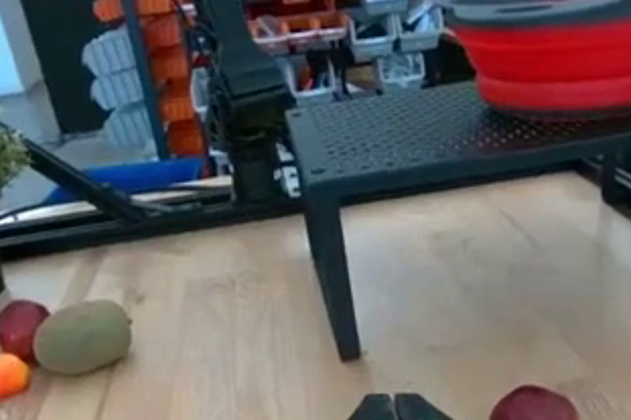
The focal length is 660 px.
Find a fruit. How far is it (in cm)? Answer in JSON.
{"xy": [82, 337], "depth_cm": 48.6}
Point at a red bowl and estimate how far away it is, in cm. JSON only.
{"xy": [577, 41], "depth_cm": 39.8}
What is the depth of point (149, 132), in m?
2.97
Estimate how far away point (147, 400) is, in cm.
46.3
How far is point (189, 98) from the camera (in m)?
2.87
